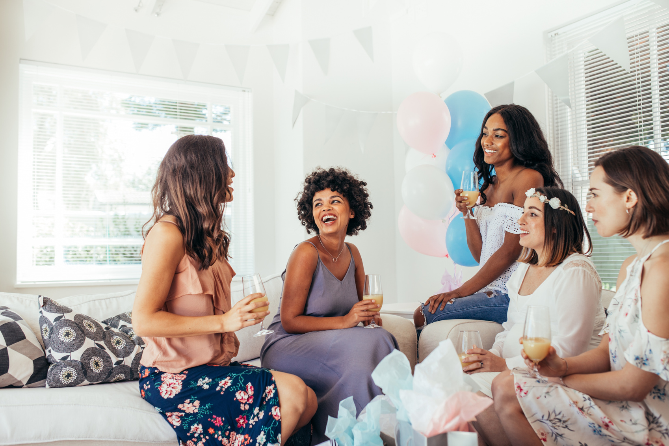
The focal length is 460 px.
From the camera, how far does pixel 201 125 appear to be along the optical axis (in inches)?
182

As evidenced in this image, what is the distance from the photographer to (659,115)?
252 centimetres

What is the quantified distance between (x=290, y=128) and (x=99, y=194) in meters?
1.87

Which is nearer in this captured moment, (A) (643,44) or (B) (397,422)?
(B) (397,422)

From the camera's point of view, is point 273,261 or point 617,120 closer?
point 617,120

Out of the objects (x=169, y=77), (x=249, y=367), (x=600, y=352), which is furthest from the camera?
(x=169, y=77)

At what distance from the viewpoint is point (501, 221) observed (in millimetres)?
2197

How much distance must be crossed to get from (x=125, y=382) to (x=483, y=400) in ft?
4.95

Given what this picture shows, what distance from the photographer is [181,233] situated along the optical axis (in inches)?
57.0

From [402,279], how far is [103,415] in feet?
10.7

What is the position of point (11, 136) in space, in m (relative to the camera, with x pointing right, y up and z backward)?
(-2.73, 0.73, -3.86)

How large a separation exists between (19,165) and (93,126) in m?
0.69

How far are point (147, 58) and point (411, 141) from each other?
2797 mm

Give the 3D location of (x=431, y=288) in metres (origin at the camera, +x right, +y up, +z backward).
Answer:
(0.86, -0.58, -4.05)

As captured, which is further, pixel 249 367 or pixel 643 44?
pixel 643 44

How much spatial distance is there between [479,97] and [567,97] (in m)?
0.52

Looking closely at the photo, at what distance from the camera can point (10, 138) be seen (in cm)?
385

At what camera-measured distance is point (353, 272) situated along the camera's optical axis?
6.98 ft

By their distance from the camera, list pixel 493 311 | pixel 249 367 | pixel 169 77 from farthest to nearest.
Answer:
pixel 169 77 → pixel 493 311 → pixel 249 367

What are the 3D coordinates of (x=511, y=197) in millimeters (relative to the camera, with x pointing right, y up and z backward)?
(853, 120, -2199)

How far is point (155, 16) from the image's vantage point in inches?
171

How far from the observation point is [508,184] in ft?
7.33

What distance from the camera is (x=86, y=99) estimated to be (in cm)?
418
